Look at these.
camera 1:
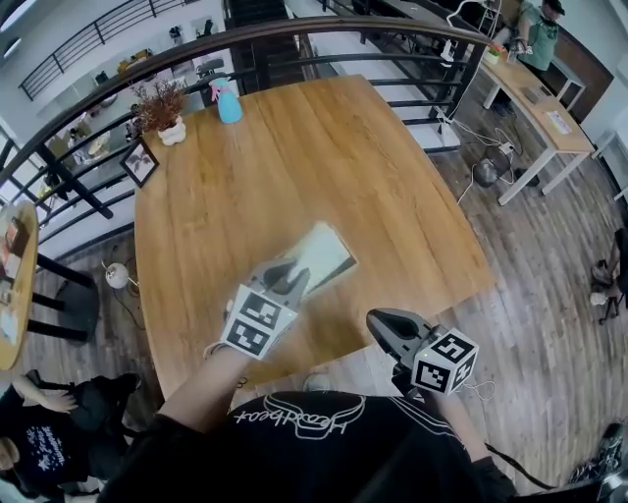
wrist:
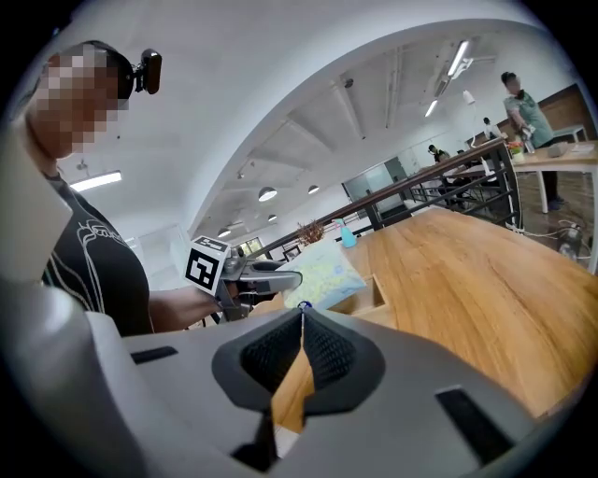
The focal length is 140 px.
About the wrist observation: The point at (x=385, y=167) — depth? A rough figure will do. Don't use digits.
six hundred four centimetres
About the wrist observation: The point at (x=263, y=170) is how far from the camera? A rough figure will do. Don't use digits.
four hundred seventy-five centimetres
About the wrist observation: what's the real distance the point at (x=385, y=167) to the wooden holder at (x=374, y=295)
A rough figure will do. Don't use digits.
seven hundred ninety-nine centimetres
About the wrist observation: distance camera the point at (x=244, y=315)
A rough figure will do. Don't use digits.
twenty-three centimetres
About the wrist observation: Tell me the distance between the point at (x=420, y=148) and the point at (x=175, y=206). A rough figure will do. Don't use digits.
eight hundred ninety-four centimetres
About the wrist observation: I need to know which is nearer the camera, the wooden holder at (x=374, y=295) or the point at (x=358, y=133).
the wooden holder at (x=374, y=295)
